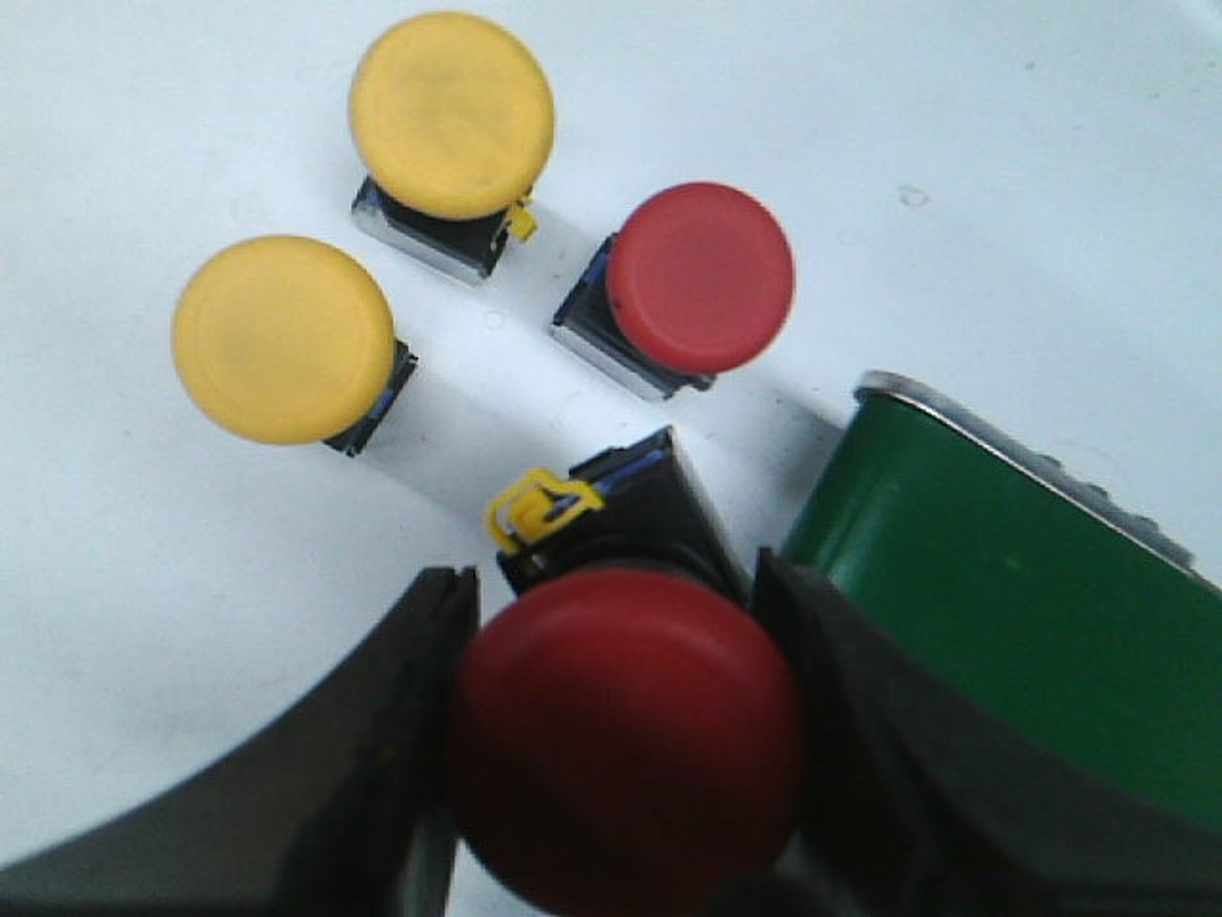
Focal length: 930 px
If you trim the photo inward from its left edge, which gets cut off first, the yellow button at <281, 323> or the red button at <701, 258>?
the yellow button
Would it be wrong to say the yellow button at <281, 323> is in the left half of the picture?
no
